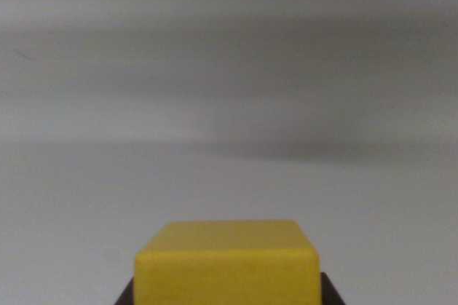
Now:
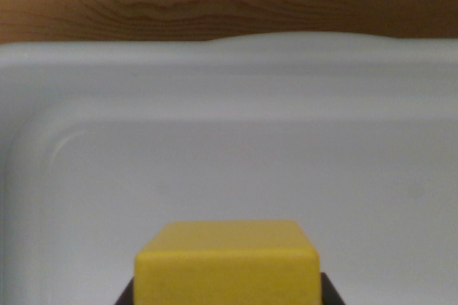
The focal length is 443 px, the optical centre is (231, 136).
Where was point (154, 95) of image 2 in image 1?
[96, 98]
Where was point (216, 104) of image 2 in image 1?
[204, 114]
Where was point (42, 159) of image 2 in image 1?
out of view
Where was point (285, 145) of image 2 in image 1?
[323, 186]
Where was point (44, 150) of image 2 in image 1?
out of view
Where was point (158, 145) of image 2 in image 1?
[104, 183]
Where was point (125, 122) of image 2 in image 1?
[47, 144]
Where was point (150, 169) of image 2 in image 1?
[90, 226]
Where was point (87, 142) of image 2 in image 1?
out of view
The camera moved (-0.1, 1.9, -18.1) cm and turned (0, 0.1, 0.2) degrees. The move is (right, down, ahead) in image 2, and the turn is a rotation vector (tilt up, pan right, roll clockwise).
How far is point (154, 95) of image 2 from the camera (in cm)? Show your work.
Match in image 1: (96, 98)
Lens distortion: small
Without the rotation = (96, 98) rotated by (0, -0.1, -0.2) degrees = (95, 98)
Shift in x = 95 - 154 = -59 px
Pixels from centre = 95 - 231 = -136 px
Depth = (focal length * move right - pixels from centre * move ahead) / shift = (443 * (-0.1) - (-136) * (-18.1)) / (-59) = (-44.3 - 2461.6) / (-59) = -2505.9 / (-59) = 42.5 cm
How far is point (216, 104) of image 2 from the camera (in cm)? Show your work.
Match in image 1: (204, 114)
Lens distortion: small
Without the rotation = (204, 114) rotated by (0, -0.1, -0.2) degrees = (203, 114)
Shift in x = 203 - 216 = -13 px
Pixels from centre = 203 - 231 = -28 px
Depth = (focal length * move right - pixels from centre * move ahead) / shift = (443 * (-0.1) - (-28) * (-18.1)) / (-13) = (-44.3 - 506.8) / (-13) = -551.1 / (-13) = 42.4 cm
